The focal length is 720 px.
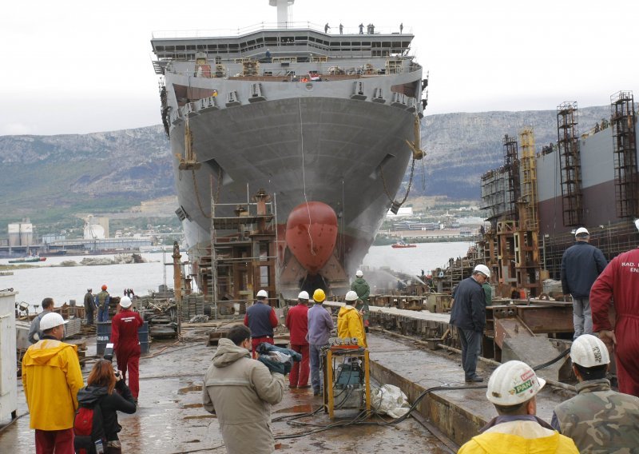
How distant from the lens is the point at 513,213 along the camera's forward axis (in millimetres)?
52000

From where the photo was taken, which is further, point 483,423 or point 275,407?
point 275,407

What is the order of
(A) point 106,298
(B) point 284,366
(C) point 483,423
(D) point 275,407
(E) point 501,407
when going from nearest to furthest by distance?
(E) point 501,407 < (B) point 284,366 < (C) point 483,423 < (D) point 275,407 < (A) point 106,298

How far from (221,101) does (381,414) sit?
18.3 metres

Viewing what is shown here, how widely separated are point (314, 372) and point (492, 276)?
23291mm

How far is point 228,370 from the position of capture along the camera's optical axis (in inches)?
184

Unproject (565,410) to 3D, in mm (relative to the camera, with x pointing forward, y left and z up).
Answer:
(3426, -1164, -868)

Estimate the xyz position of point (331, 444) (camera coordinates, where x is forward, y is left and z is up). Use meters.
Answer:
(6.92, -0.11, -2.08)

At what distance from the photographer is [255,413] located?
15.2ft

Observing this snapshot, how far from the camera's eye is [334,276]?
2481 centimetres

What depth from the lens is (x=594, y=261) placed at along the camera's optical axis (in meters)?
7.60

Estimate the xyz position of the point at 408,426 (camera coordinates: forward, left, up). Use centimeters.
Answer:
(756, -93, -208)

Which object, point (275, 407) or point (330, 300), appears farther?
point (330, 300)

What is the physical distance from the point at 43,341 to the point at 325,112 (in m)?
19.2

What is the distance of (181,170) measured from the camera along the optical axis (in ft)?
89.0

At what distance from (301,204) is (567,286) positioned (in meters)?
16.9

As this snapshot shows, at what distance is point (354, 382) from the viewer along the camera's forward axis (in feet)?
26.3

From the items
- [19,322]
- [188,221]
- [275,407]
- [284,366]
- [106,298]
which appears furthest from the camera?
[188,221]

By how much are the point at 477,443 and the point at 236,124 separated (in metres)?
22.5

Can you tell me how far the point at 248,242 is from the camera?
2211 centimetres

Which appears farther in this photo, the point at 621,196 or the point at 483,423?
the point at 621,196

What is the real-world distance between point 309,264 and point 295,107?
5215 mm

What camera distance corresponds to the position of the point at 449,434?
7.07 metres
